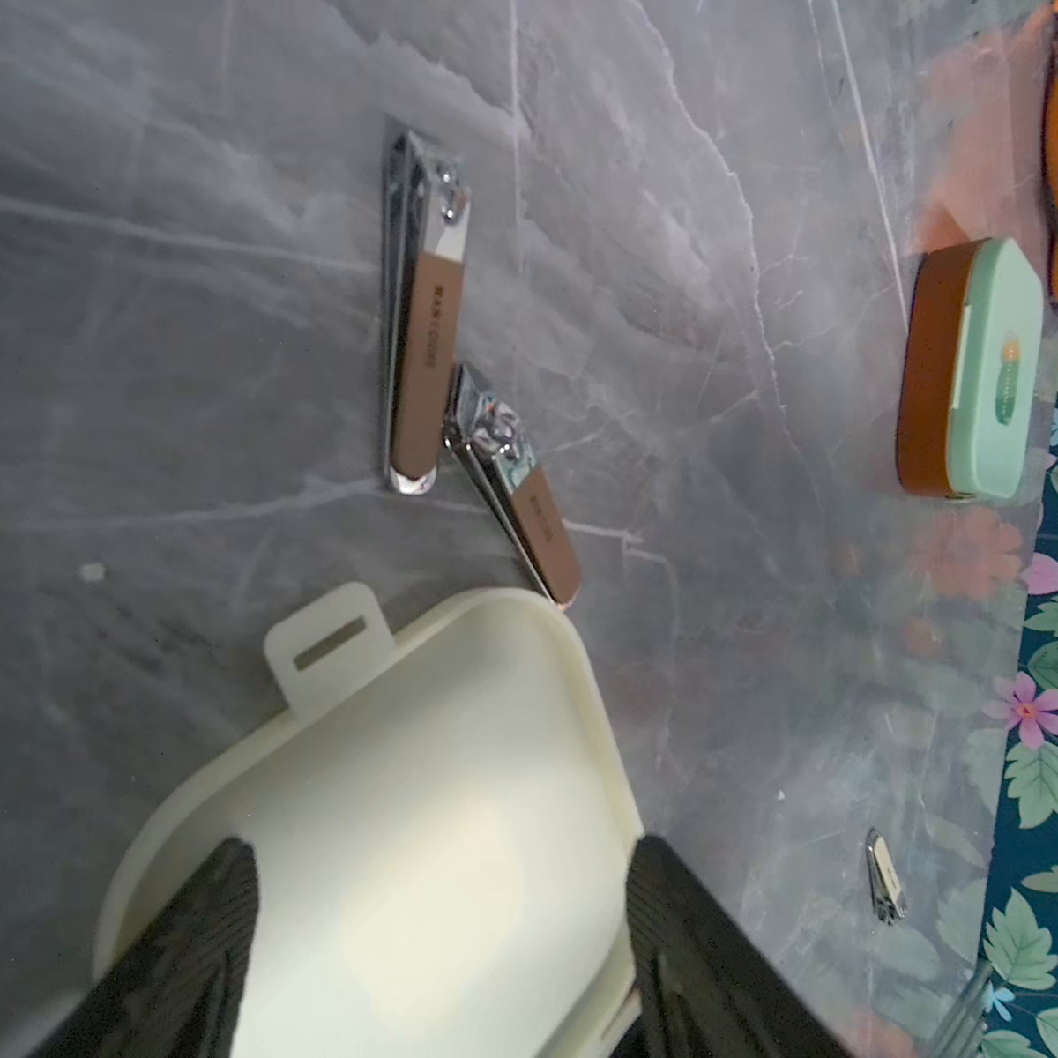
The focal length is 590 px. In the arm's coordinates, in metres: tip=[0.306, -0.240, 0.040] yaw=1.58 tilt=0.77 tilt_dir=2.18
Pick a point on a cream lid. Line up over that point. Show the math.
Cream lid: at (413, 778)
Going straight down, the gripper lands at: (368, 800)
Offset right in the picture ~ 0.010 m
Offset up in the picture ~ 0.001 m
Picture right, in the arm's axes = (cos(yaw), sin(yaw)) = (cos(1.58), sin(1.58)) = (-0.009, 1.000)
Picture up, in the arm's axes = (-sin(yaw), cos(yaw)) = (-1.000, -0.009)
Move = offset right * picture right + offset up * picture up = 0.010 * (-0.009, 1.000) + 0.001 * (-1.000, -0.009) = (-0.001, 0.010) m
New position = tip + move = (0.306, -0.240) + (-0.001, 0.010) = (0.305, -0.230) m
Length of the move = sqrt((-0.001)**2 + 0.010**2) = 0.010 m
Lined up before moving (within 0.02 m)? 0.010 < 0.02, so yes
